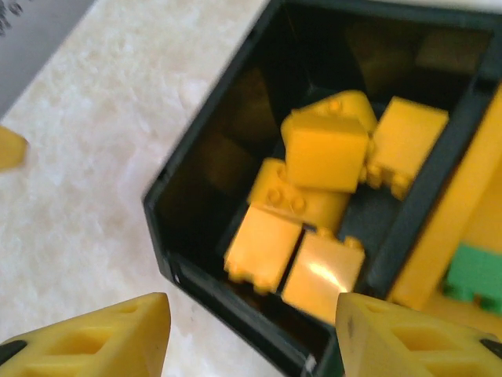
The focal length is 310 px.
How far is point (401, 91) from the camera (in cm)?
18.1
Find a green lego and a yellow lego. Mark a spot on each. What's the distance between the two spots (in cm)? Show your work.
Green lego: at (474, 275), depth: about 13.3 cm
Yellow lego: at (410, 127), depth: about 16.3 cm
Difference across the image: about 7.2 cm
Depth difference = 16.3 - 13.3 = 3.0 cm
Total distance = sqrt(difference across the image^2 + depth difference^2) = sqrt(7.2^2 + 3.0^2) = 7.8 cm
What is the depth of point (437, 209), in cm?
10.7
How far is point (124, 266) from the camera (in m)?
0.249
